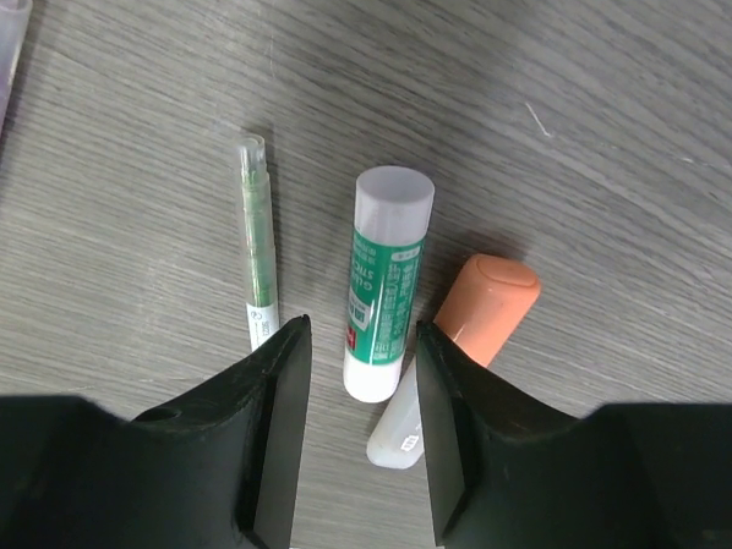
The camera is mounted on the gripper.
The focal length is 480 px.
Operator: Compute the norm of the vector from the glue stick @ [381, 289] to the surface at [446, 163]. Use a full sentence.
Robot: A string stretched from the glue stick @ [381, 289] to the surface at [446, 163] would measure 3.8 centimetres.
Operator: Compute the norm of the vector from the surface at [484, 6] to the surface at [635, 168]. Use a full sentence.
Robot: A string stretched from the surface at [484, 6] to the surface at [635, 168] would measure 6.1 centimetres.
Operator: Compute the norm of the vector from the surface at [644, 154] to the surface at [258, 523]. Use a full sentence.
Robot: A string stretched from the surface at [644, 154] to the surface at [258, 523] would measure 12.5 centimetres.
Operator: Compute the norm of the vector from the surface at [489, 489] to the surface at [699, 380]. Use a full sentence.
Robot: A string stretched from the surface at [489, 489] to the surface at [699, 380] would measure 17.8 centimetres.
Operator: Which is farther out, the surface at [484, 6] or the glue stick @ [381, 289]? Use a full sentence.
Robot: Of the surface at [484, 6] and the glue stick @ [381, 289], the more remote from the camera is the glue stick @ [381, 289].
Operator: Given the surface at [699, 380] and the surface at [258, 523], return the one farther from the camera. Use a full sentence.
Robot: Of the pair the surface at [699, 380] and the surface at [258, 523], the one farther out is the surface at [699, 380].
Operator: Next: depth of the surface at [635, 168] minus depth of the surface at [489, 489]. Use a full sentence.
Robot: With the surface at [489, 489] set to zero depth, the surface at [635, 168] sits at 7.0 centimetres.
Operator: Depth estimate for the surface at [446, 163], please. Tell me briefly.
Robot: The depth of the surface at [446, 163] is 12.6 centimetres.
